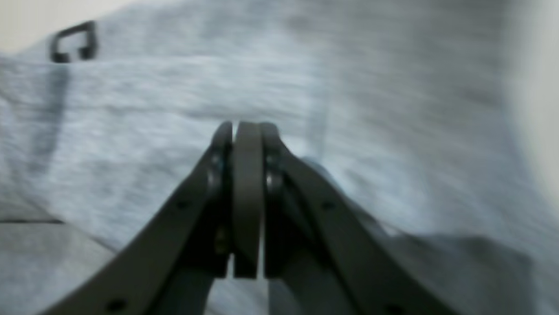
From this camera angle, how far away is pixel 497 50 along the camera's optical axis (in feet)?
0.444

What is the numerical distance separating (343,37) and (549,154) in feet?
0.279

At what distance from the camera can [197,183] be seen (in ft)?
0.274

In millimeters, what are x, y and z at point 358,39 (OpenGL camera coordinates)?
(31, 47, -149)

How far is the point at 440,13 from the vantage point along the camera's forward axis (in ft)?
0.464

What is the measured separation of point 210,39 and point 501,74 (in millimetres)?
117

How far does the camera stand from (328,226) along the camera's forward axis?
0.238 ft

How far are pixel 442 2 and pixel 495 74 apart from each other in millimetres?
33

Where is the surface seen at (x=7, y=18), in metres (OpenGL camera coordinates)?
(-0.178, 0.091, -0.224)

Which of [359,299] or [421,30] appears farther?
[421,30]

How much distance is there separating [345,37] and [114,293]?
13.1 cm

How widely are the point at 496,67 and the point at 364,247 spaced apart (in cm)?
10.4

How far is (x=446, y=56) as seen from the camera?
0.463 ft

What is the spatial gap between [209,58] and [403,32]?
0.081 meters

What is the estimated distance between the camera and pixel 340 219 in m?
0.075

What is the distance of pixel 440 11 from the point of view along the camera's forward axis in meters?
0.141

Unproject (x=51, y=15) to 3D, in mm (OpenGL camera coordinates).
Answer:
(-139, 86, -211)

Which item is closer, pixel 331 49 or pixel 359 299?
pixel 359 299

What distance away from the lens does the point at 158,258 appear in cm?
6.2

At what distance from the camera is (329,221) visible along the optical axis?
74 millimetres
